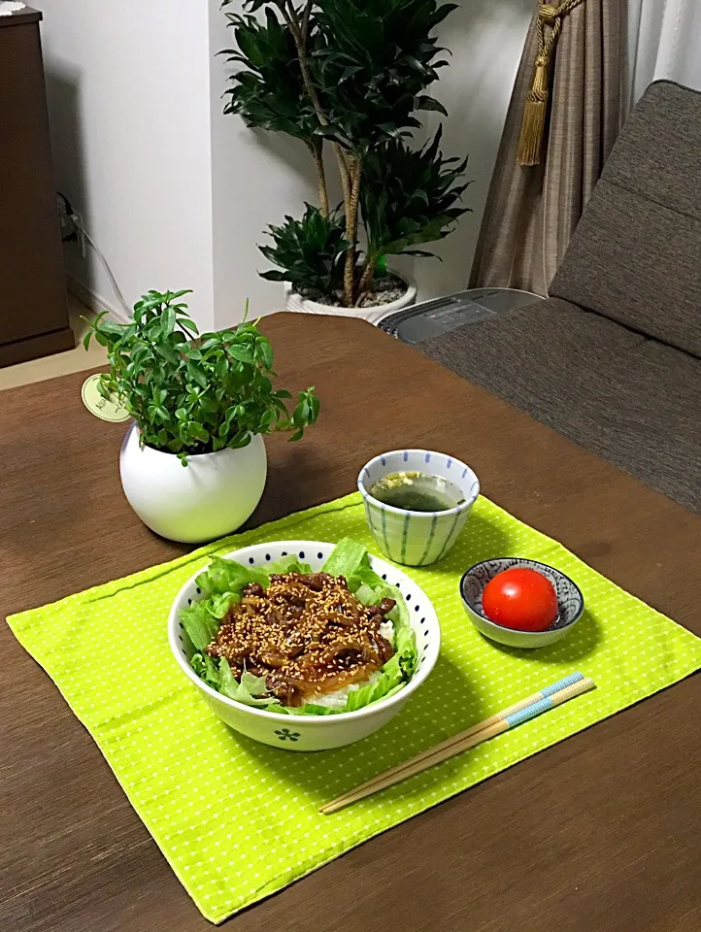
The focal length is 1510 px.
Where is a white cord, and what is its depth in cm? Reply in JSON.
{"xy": [101, 257], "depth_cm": 280.6}
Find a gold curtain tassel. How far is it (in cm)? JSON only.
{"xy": [534, 116], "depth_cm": 216.3}
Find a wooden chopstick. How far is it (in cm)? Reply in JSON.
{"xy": [467, 738], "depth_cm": 104.6}
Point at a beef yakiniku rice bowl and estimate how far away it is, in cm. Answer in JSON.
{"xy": [302, 633], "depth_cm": 104.4}
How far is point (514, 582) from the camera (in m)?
1.14
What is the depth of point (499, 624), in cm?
112.0
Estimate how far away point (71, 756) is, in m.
1.02
